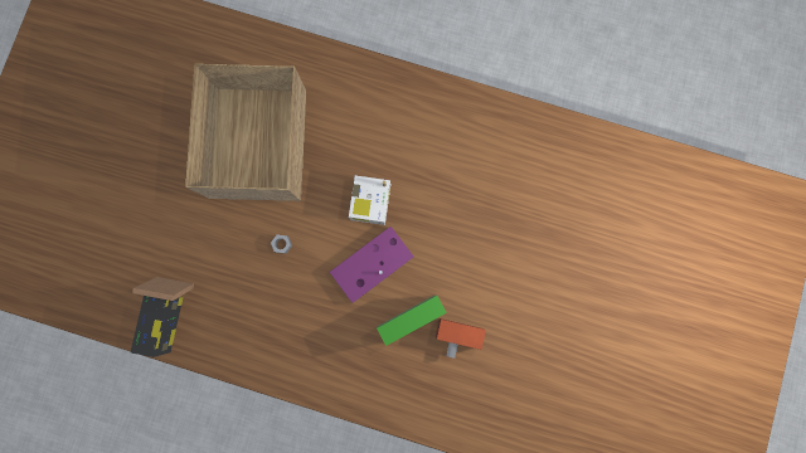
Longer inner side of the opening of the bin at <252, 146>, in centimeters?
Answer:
21 cm
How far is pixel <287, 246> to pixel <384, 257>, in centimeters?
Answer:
18 cm
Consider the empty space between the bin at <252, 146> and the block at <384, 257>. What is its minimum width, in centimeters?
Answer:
14 cm
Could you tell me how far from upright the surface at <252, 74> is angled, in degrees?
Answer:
0°
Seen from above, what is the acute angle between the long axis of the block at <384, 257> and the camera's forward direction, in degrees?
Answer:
51°
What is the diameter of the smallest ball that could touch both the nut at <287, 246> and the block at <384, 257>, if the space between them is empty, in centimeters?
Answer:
9 cm
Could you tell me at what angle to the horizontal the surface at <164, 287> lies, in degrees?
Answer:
74°
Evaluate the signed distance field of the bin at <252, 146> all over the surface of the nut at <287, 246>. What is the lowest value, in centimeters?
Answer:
7 cm
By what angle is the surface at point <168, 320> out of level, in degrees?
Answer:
89°
